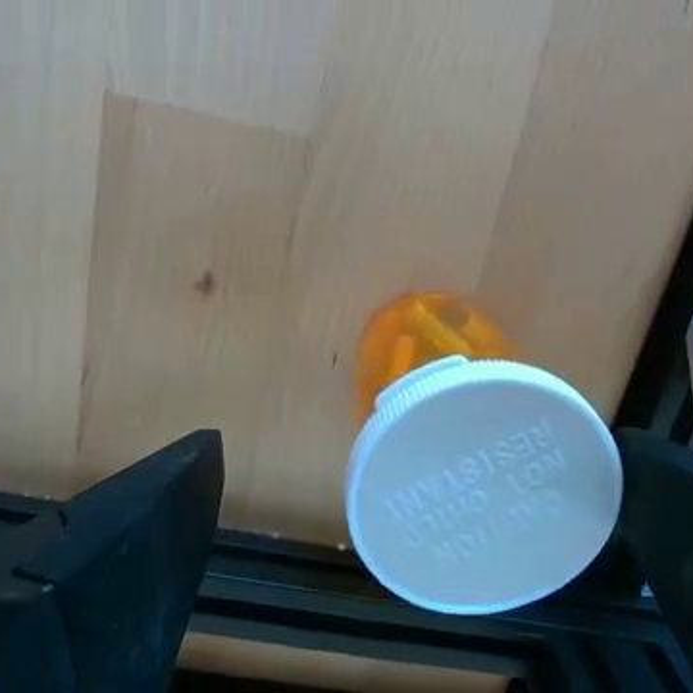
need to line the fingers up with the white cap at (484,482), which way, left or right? right
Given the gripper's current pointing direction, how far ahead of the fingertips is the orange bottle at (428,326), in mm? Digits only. 52
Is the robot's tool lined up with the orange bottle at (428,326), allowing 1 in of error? yes
